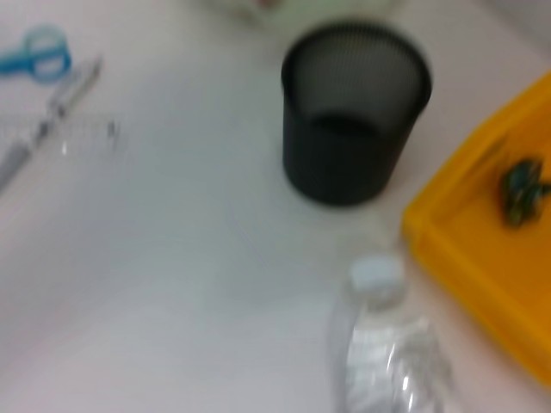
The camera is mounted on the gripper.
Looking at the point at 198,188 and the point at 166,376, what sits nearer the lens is the point at 166,376.
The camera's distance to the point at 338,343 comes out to 328mm.
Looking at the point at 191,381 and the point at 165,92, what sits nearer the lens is the point at 191,381.
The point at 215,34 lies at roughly 434mm from the camera.
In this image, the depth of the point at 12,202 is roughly 367mm.
